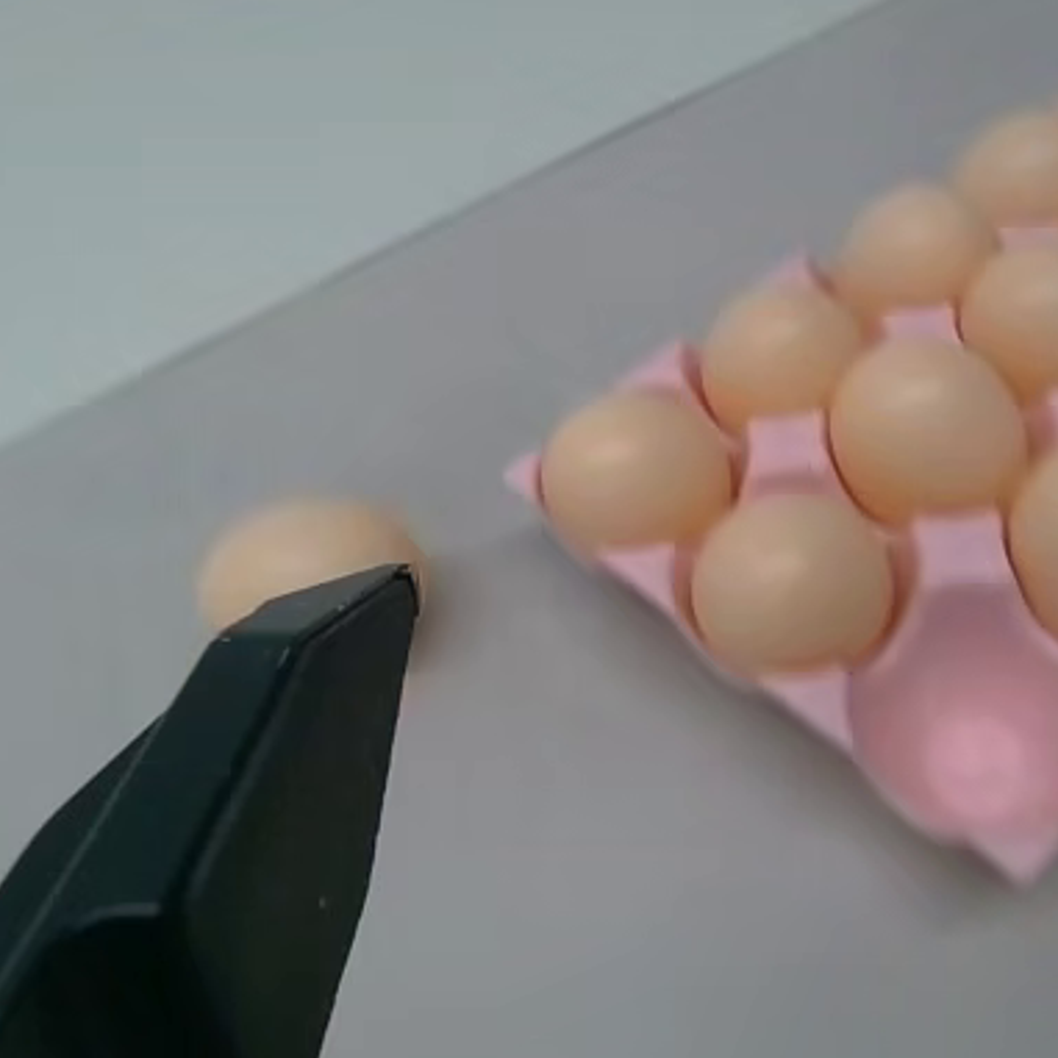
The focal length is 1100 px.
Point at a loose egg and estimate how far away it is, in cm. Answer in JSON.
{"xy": [301, 559], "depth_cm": 21.8}
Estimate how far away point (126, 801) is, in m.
0.07
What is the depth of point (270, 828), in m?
0.07
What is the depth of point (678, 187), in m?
0.36
